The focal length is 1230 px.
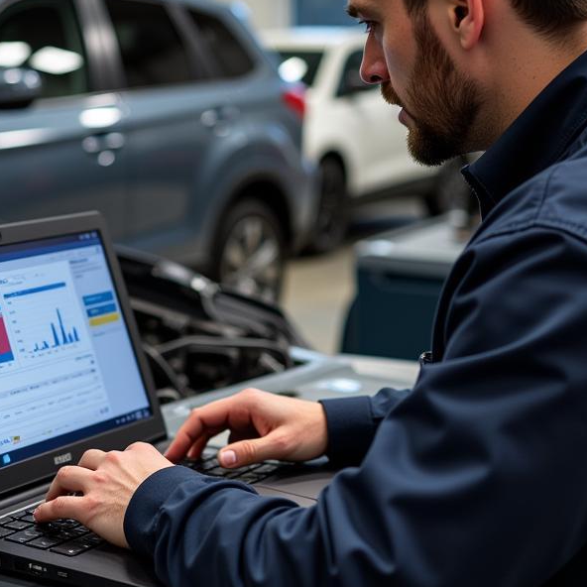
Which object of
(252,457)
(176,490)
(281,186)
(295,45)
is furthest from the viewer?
(295,45)

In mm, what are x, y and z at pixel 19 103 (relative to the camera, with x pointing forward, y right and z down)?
(3968, -896, -620)

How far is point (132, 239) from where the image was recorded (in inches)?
187

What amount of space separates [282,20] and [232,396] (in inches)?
442

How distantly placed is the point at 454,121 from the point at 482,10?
12 centimetres

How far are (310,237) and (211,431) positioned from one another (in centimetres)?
637

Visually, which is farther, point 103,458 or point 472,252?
point 103,458

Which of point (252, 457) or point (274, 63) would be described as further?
point (274, 63)

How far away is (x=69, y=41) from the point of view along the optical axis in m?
4.74

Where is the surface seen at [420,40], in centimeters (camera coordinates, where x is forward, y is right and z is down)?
(119, 12, -25)

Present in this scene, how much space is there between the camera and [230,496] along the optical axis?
112 cm

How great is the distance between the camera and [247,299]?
7.95 ft

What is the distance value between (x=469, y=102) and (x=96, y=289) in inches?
23.7

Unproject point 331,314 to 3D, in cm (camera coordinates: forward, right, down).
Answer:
(618, 19, 11)

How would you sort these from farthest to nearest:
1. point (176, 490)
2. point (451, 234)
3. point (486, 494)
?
point (451, 234), point (176, 490), point (486, 494)

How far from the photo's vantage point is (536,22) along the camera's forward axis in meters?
1.15

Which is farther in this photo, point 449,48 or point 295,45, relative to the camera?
point 295,45

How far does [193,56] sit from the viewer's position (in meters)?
5.27

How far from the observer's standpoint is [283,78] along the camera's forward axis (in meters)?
5.73

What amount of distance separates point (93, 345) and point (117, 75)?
3.47 m

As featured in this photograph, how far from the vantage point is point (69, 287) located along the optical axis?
1.54 meters

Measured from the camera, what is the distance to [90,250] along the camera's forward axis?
160cm

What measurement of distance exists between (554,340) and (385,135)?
7.55 m
